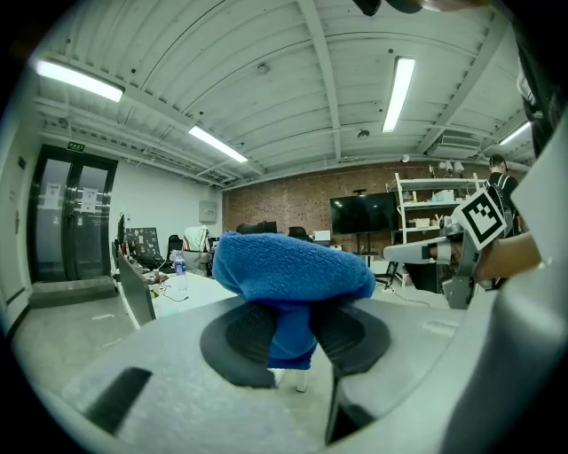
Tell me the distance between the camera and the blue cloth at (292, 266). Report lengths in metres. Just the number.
0.07

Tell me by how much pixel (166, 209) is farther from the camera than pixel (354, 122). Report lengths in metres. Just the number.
0.70

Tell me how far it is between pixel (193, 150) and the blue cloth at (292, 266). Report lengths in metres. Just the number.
3.33

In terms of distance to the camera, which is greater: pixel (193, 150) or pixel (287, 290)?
pixel (193, 150)

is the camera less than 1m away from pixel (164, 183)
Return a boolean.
false

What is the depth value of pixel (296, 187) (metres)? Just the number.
3.26

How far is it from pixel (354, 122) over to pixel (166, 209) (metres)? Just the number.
4.32

